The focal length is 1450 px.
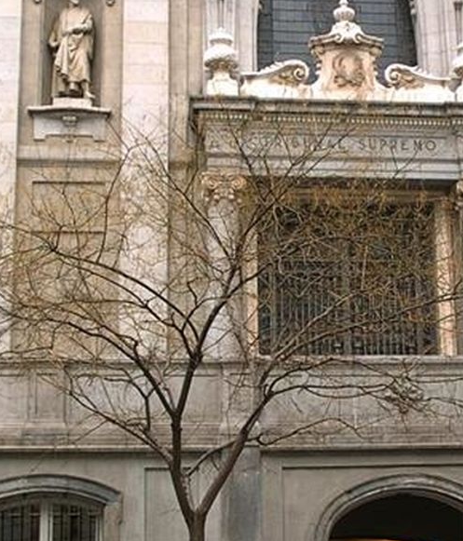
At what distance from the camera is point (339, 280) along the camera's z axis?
22.2m

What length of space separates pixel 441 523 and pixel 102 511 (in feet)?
22.2

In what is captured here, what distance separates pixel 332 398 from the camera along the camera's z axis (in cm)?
2278

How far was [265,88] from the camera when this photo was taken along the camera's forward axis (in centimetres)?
2600

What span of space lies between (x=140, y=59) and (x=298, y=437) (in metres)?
7.59

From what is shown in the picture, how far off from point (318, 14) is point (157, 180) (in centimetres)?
716

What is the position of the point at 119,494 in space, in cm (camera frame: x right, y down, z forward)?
(-174, 352, 2329)

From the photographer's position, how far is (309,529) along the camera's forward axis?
2319 cm

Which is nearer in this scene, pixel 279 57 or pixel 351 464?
pixel 351 464

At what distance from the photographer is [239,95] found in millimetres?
25326

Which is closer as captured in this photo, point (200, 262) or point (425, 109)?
point (200, 262)

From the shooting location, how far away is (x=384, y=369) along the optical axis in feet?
76.3

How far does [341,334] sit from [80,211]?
4929 millimetres

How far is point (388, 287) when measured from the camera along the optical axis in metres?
20.8

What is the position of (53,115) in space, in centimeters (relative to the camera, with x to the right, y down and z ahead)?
(-315, -275, 2604)

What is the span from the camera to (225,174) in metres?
24.2

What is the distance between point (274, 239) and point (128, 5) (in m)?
7.32

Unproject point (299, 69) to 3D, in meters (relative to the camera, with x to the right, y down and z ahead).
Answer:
(1.22, -3.63, 26.09)

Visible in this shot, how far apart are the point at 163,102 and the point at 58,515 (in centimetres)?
741

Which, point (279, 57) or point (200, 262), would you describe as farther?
point (279, 57)

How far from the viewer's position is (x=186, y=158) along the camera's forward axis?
24973mm
